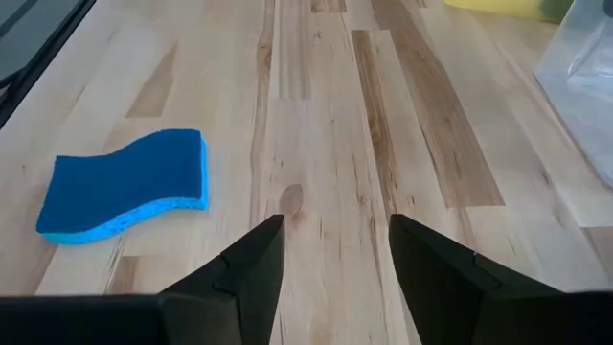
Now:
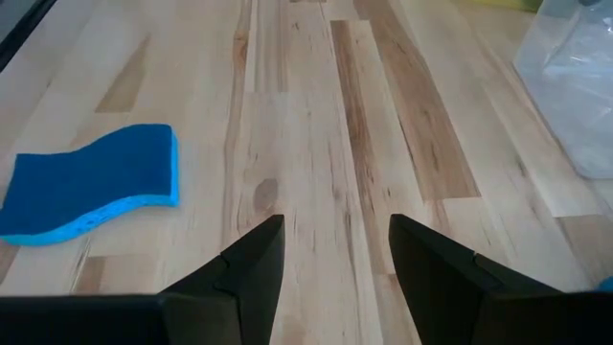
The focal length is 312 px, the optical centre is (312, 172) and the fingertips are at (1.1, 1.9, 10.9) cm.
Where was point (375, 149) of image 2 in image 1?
[398, 155]
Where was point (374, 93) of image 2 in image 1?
[396, 101]
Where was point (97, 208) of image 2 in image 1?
[130, 209]
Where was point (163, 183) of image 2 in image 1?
[193, 186]
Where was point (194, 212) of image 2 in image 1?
[222, 215]
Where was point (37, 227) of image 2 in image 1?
[75, 227]
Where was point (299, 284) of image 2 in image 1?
[325, 287]
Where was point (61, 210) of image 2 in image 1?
[97, 210]
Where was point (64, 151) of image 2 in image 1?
[99, 154]
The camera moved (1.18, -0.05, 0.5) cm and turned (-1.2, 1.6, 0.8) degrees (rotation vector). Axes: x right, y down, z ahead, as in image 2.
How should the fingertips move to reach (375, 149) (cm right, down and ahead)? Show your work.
Match in image 1: (398, 155)
Lens distortion: small
Corrected for the turn = (398, 155) rotated by (1.2, -1.6, -0.8) degrees = (389, 147)
Parallax in x = 389 - 375 = 14 px
Pixels from centre = 389 - 312 = 77 px
Depth = (focal length * move right - pixels from centre * move ahead) / parallax = (312 * 1.18 - 77 * 0.5) / 14 = (368.16 - 38.5) / 14 = 329.66 / 14 = 23.5 cm
Right of the camera = (x - centre x) * depth / focal length = (375 - 312) * 23.5 / 312 = 4.7 cm
Down from the camera = (y - centre y) * depth / focal length = (149 - 172) * 23.5 / 312 = -1.7 cm
Offset = (right, down, depth) - fingertips = (4.7, -1.7, 23.5) - (1.1, 1.9, 10.9) = (3.6, -3.6, 12.6) cm
If I closed now, would that point be between the fingertips? no
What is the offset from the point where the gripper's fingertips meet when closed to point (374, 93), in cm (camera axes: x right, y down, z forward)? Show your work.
Match in image 1: (396, 101)
Lens distortion: small
Corrected for the turn = (396, 101) rotated by (1.2, -1.6, -0.8) degrees = (386, 94)
Parallax in x = 386 - 374 = 12 px
Pixels from centre = 386 - 312 = 74 px
Depth = (focal length * move right - pixels from centre * move ahead) / parallax = (312 * 1.18 - 74 * 0.5) / 12 = (368.16 - 37) / 12 = 331.16 / 12 = 27.6 cm
Right of the camera = (x - centre x) * depth / focal length = (374 - 312) * 27.6 / 312 = 5.5 cm
Down from the camera = (y - centre y) * depth / focal length = (93 - 172) * 27.6 / 312 = -7.0 cm
Offset = (right, down, depth) - fingertips = (5.5, -7.0, 27.6) - (1.1, 1.9, 10.9) = (4.4, -8.9, 16.7) cm
If I closed now, would that point be between the fingertips? no
